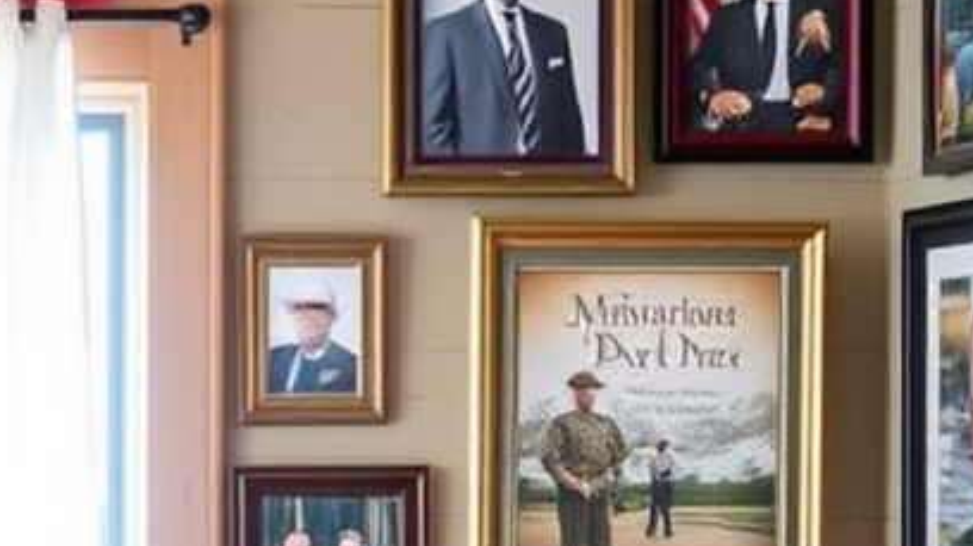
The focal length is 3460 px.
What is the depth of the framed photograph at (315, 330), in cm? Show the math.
Edge pixels: (315, 236), (315, 424)
True span ~ 25.3 cm
Apparent span = 424 - 236 = 188 px
Distance from the camera = focal length * true span / apparent span = 3460 * 25.3 / 188 = 465.6 cm
